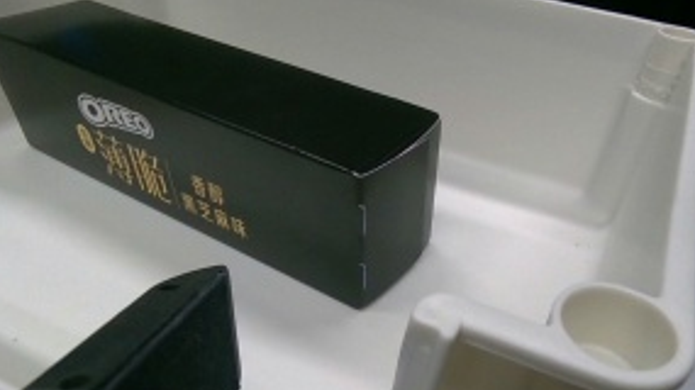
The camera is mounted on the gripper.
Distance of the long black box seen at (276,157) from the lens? 0.157 meters.
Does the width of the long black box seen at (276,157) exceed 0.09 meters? No.
